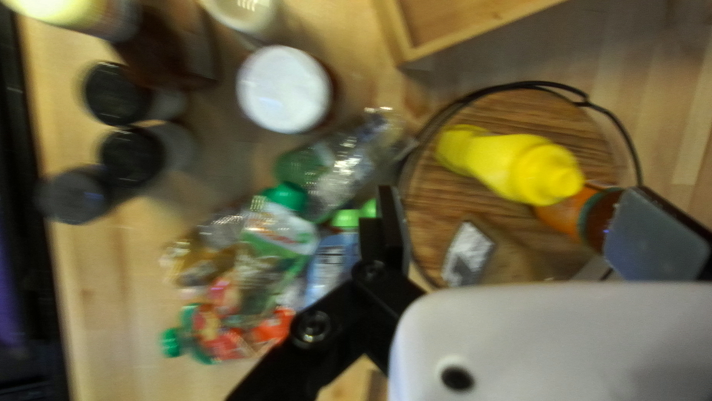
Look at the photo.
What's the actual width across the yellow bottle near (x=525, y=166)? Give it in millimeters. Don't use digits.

forty-four millimetres

